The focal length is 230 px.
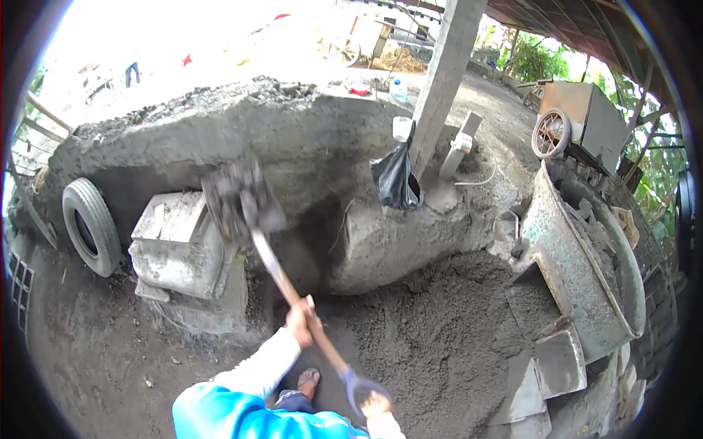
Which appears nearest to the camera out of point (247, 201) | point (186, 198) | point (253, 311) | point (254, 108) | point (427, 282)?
point (247, 201)

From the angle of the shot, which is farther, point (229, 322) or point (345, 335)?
point (345, 335)

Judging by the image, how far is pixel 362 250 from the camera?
1145 millimetres

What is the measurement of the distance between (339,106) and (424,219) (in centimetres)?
72.7

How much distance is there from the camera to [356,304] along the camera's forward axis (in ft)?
4.661

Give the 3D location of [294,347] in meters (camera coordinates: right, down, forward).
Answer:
(-0.136, 0.316, 0.490)

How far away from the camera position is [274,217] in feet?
2.441

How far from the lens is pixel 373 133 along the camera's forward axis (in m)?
1.068

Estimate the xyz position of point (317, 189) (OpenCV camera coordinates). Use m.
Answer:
(-0.181, -0.185, 1.285)

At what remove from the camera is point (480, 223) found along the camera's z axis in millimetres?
1203

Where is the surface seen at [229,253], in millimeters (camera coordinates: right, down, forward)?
(-564, 151, 950)

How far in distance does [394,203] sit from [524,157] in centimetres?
124.5

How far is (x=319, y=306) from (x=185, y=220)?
0.995 m

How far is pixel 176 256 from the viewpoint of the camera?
787 mm

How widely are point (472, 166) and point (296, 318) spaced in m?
1.284

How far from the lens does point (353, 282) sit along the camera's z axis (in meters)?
1.306

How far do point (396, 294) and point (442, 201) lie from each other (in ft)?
2.121

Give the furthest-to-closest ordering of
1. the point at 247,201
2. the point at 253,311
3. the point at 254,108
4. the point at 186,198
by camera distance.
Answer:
the point at 253,311 → the point at 186,198 → the point at 254,108 → the point at 247,201

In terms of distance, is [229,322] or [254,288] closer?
[229,322]

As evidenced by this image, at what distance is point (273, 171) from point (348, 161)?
0.397 m

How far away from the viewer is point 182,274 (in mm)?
759

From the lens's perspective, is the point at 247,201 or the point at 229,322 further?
the point at 229,322

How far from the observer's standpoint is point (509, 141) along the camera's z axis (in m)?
1.395
